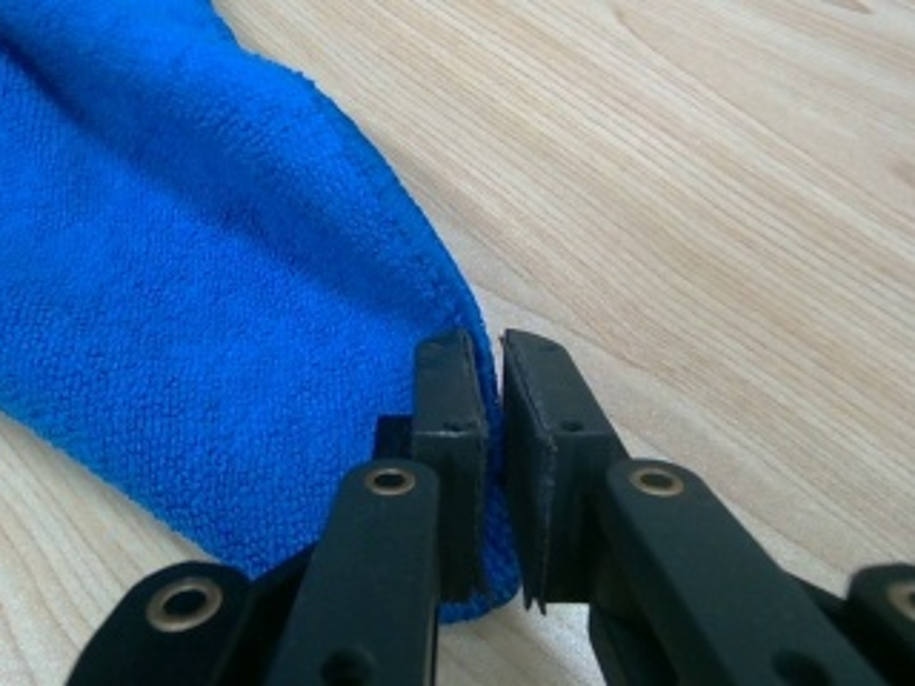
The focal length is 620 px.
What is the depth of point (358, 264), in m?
0.123
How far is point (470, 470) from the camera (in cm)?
7.5
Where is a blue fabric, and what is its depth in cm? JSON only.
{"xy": [130, 235], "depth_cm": 14.1}
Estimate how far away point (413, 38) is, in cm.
18.9
